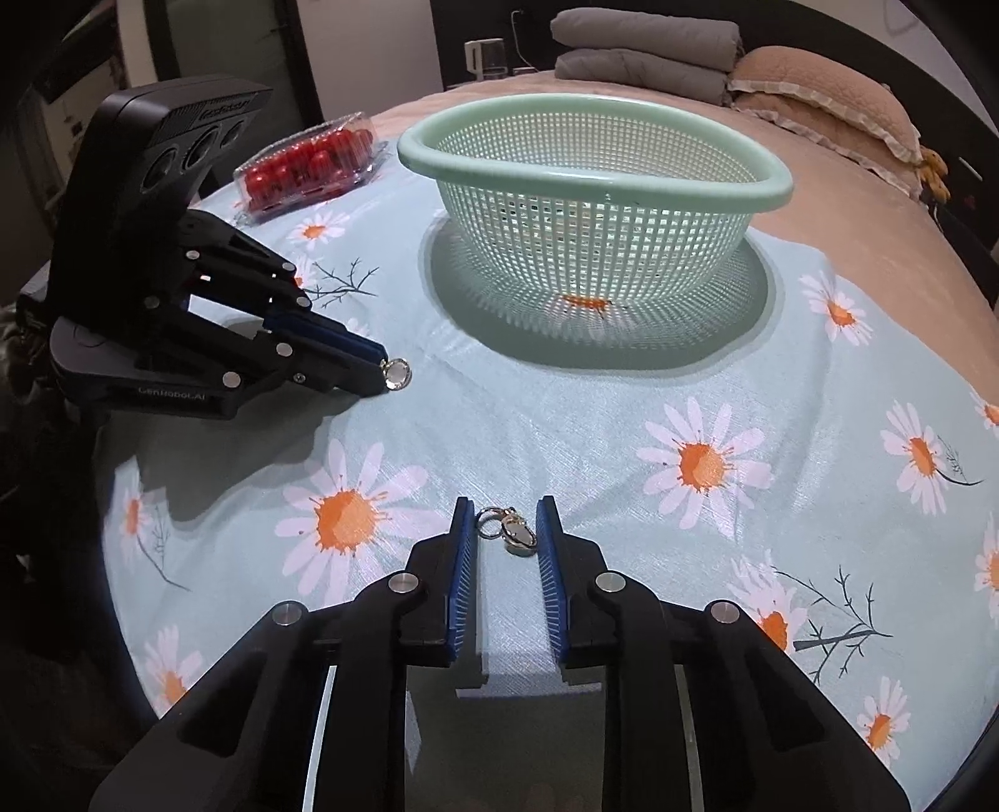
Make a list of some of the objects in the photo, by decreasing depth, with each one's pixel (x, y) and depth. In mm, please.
clear plastic tomato container: [319, 163], 295 mm
green plastic basket: [620, 200], 103 mm

